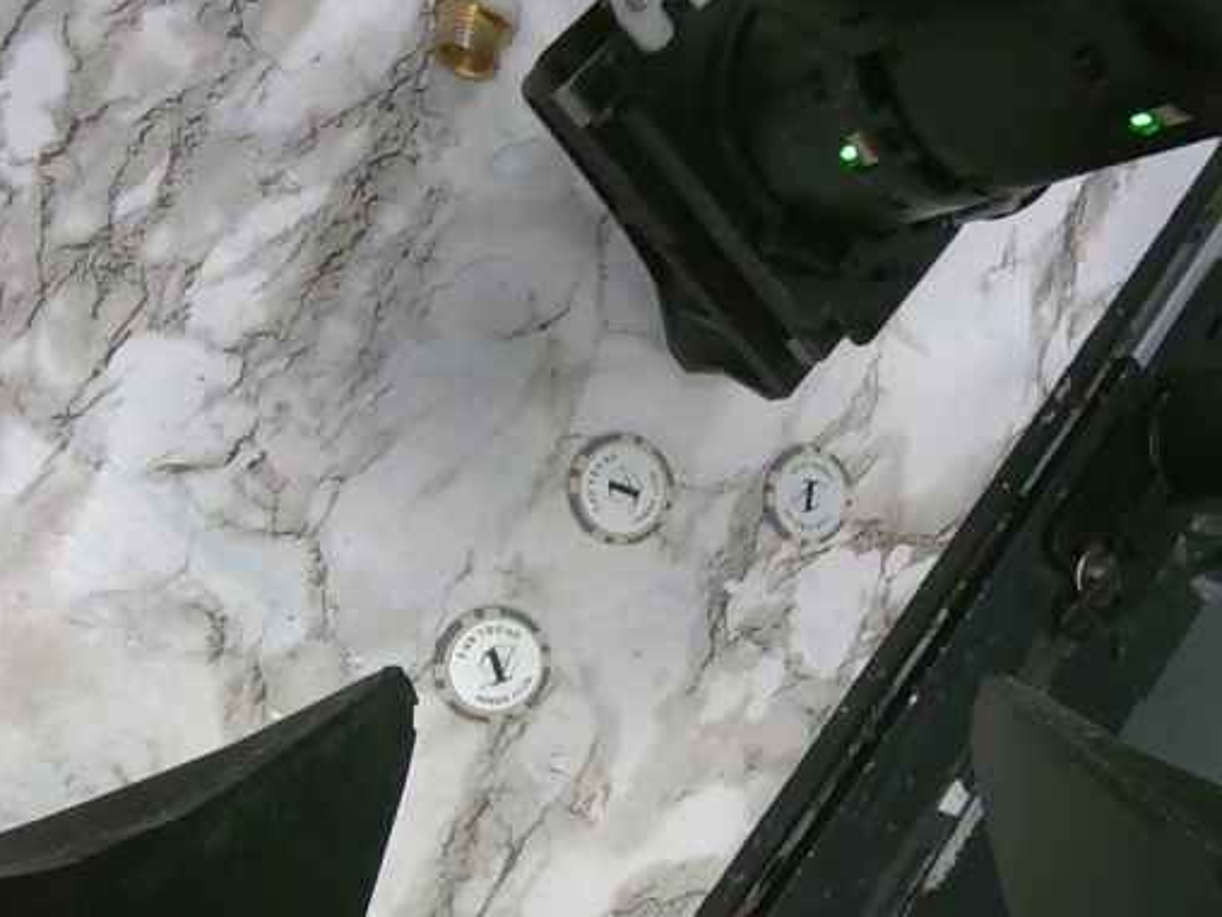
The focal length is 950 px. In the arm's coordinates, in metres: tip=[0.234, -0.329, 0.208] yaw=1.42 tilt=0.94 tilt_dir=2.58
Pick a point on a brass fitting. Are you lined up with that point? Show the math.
Brass fitting: pixel (465, 30)
Going straight down, the gripper lands at: (442, 616)
Error right in the image ≈ 0.003 m
Error up in the image ≈ 0.179 m
Image right, in the arm's axes = (cos(yaw), sin(yaw)) = (cos(1.42), sin(1.42)) = (0.150, 0.989)
Image up, in the arm's axes = (-sin(yaw), cos(yaw)) = (-0.989, 0.150)
Move = error right * image right + error up * image up = 0.003 * (0.150, 0.989) + 0.179 * (-0.989, 0.150) = (-0.177, 0.030) m
New position = tip + move = (0.234, -0.329) + (-0.177, 0.030) = (0.057, -0.299) m
Length of the move = sqrt((-0.177)^2 + 0.030^2) = 0.180 m
Lined up (within 0.02 m)? 0.180 >= 0.02, so no
